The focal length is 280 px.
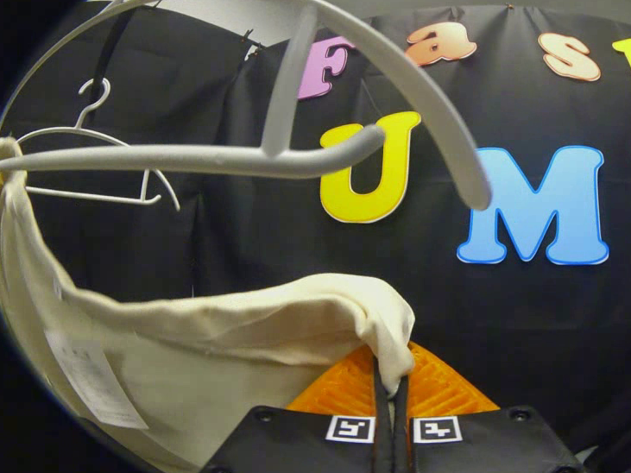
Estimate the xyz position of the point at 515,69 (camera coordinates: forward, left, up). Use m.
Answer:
(0.443, -0.477, 0.498)

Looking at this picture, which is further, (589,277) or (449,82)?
(449,82)

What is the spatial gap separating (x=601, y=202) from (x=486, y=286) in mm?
340

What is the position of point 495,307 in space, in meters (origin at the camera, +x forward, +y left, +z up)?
(0.482, -0.372, -0.183)

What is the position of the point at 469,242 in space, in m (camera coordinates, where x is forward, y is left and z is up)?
(0.523, -0.325, -0.017)

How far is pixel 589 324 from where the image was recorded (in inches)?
13.35

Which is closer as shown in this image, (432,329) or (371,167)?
(432,329)

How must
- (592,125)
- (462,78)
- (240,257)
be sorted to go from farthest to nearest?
(240,257) → (462,78) → (592,125)

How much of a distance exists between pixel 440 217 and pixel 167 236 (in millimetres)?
940

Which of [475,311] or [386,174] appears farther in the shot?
[386,174]

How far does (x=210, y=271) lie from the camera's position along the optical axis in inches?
37.69

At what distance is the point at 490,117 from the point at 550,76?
240mm

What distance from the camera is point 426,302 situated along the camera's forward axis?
0.57 metres

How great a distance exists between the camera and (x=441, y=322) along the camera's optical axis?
21.76 inches

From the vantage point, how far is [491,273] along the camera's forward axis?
49.1cm

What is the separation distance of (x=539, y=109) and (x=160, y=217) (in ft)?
4.11

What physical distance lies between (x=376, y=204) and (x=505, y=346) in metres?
0.49

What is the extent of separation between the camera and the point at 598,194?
33.8 cm

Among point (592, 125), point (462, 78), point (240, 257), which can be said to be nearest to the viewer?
point (592, 125)

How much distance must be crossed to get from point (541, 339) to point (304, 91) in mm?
1068

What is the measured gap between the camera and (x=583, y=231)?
362 millimetres

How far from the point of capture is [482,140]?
19.93 inches

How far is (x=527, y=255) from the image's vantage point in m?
0.44
